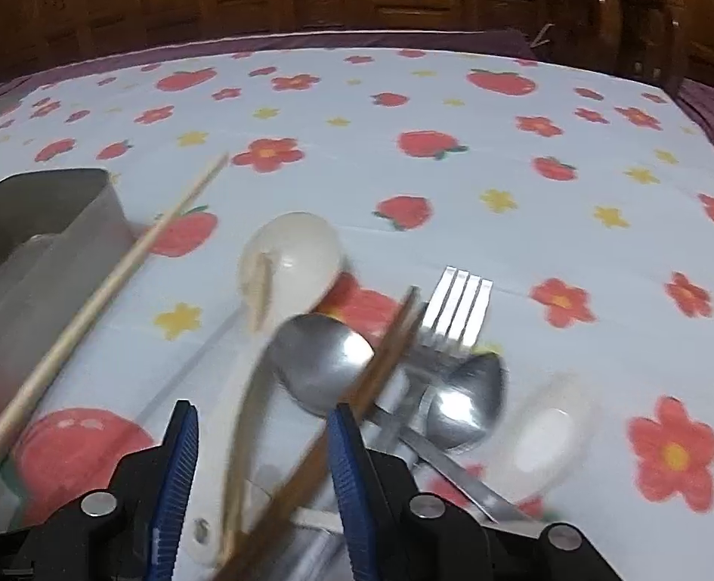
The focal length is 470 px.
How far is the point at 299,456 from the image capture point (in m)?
0.174

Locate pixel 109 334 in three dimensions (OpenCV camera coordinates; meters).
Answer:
(-0.129, 0.023, 0.218)

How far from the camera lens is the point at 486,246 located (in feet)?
0.858

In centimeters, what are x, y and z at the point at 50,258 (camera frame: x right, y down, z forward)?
(-14.5, -1.6, 18.7)

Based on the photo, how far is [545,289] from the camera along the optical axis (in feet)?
0.776

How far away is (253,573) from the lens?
0.445 feet

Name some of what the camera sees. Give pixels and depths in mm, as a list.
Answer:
- fork (462, 307): 228 mm
- counter (530, 186): 307 mm
- white ceramic spoon (545, 428): 168 mm
- white ladle (289, 262): 234 mm

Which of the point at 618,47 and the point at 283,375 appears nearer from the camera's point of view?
the point at 283,375

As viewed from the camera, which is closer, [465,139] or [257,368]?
[257,368]

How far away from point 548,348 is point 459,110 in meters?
0.272

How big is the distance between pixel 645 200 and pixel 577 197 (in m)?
0.064

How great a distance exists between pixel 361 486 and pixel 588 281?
0.670 ft

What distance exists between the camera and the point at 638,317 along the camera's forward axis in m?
0.220

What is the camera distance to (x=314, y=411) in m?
0.184

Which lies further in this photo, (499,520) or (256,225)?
(256,225)

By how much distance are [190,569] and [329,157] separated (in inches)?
11.28

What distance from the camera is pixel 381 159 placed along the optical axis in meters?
0.337

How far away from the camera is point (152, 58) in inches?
41.43
